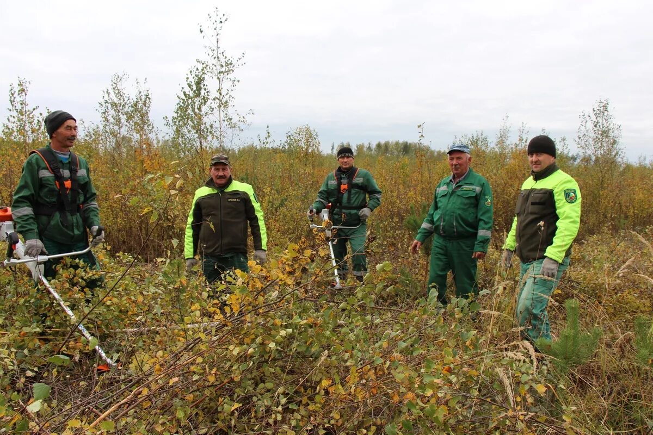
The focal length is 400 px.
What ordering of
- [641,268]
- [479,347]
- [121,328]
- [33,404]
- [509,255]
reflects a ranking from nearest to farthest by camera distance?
[33,404] → [479,347] → [121,328] → [509,255] → [641,268]

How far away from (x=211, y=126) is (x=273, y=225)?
197 centimetres

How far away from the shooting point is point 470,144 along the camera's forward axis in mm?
11656

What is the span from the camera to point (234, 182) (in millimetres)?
4211

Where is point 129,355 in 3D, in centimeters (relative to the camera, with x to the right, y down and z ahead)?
(-147, 103, 302)

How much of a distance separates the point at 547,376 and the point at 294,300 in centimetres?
150

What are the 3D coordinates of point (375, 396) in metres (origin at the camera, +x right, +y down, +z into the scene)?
(0.23, 0.86, 1.93)

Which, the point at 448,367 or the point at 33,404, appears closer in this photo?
the point at 33,404

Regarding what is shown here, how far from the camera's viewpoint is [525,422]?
1.95 meters

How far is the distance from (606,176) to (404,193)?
17.8 ft

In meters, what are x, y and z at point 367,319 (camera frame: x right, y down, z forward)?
(0.21, 0.54, 2.13)

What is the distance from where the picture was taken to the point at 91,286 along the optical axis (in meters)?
3.83

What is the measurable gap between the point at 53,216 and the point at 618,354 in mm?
4667

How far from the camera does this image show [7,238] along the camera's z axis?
3293 mm

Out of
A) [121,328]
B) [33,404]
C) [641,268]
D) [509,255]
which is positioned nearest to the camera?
[33,404]

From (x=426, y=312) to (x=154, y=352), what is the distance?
5.21 ft

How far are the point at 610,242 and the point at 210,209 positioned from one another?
7418mm

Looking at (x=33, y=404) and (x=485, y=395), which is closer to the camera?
(x=33, y=404)

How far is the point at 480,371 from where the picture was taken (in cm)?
204

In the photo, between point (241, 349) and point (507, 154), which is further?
point (507, 154)

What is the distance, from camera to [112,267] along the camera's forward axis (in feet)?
13.0

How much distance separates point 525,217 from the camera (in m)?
3.51

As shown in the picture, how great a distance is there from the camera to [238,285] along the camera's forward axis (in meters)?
2.03
